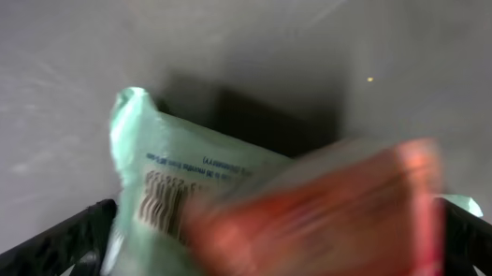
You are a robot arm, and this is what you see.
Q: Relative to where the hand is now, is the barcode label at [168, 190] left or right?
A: left
